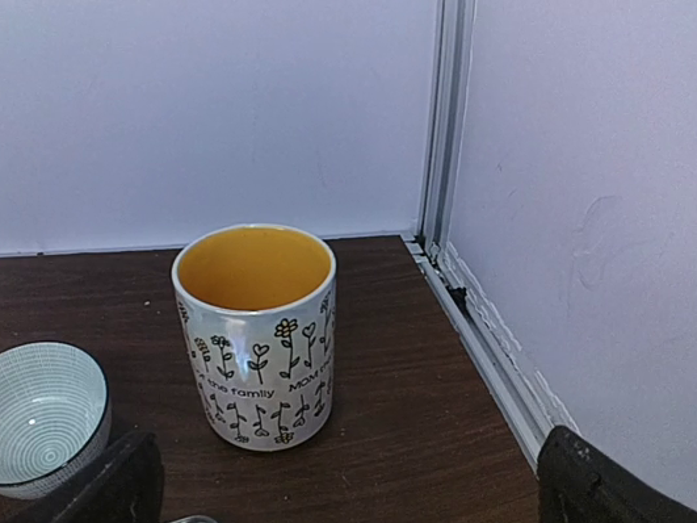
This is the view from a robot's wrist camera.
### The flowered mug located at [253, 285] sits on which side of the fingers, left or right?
left

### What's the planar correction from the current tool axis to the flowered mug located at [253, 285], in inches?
left 2.2, then down 2.3

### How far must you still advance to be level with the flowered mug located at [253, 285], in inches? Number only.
6.8

